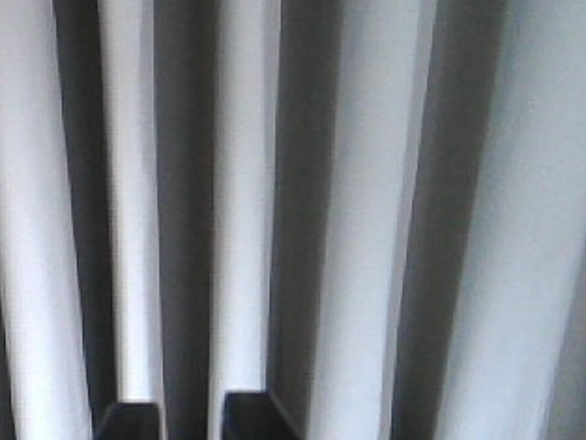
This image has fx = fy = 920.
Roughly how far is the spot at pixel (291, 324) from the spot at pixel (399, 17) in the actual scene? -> 24.3 centimetres.
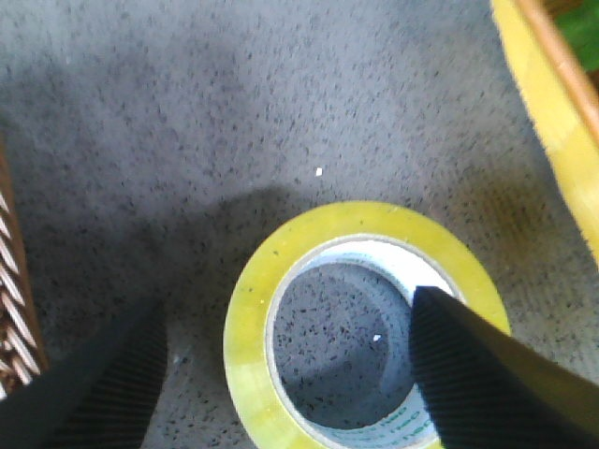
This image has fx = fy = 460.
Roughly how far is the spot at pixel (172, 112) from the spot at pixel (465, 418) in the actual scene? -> 20.9 centimetres.
